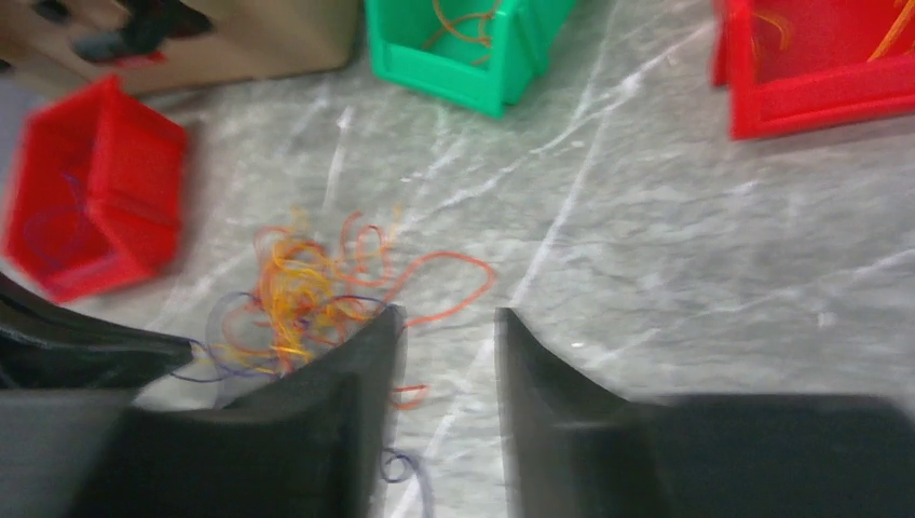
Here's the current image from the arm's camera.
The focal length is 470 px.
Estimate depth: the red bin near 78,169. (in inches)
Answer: 18.1
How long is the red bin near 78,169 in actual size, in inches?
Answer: 7.5
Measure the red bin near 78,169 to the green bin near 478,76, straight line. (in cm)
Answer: 42.3
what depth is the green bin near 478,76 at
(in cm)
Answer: 30.8
